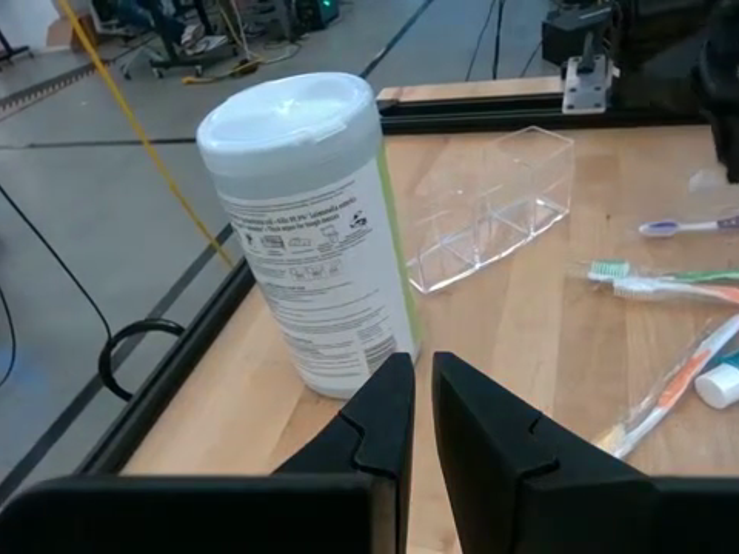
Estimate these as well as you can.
- Between the white canister at <305, 231> and the spot at pixel <668, 139>, what's the distance?
A. 49 cm B. 5 cm C. 23 cm D. 11 cm
- A. 49 cm
- Is the white canister at <305, 231> at a shallower depth than the spot at pixel <567, 216>?
A. Yes B. No
- A. Yes
- How far away from the viewer does the spot at pixel <668, 139> sit?
A. 57 cm B. 18 cm C. 102 cm D. 32 cm
- A. 57 cm
- Report the depth value at the spot at pixel <31, 114>.
A. 870 cm B. 444 cm
- B. 444 cm
- Calculate the distance from the spot at pixel <567, 216> to the spot at pixel <511, 162>.
A. 60 cm B. 36 cm C. 13 cm D. 22 cm
- C. 13 cm
- Looking at this photo, what's the depth of the spot at pixel <511, 162>?
A. 172 cm B. 60 cm C. 101 cm
- B. 60 cm
- What's farther from the viewpoint: the spot at pixel <459, 442> or the spot at pixel <0, 323>?
A. the spot at pixel <459, 442> B. the spot at pixel <0, 323>
- B. the spot at pixel <0, 323>
- Give the 3D distance separating the spot at pixel <31, 114> and the spot at pixel <0, 323>.
A. 173 cm B. 93 cm C. 595 cm D. 321 cm
- D. 321 cm
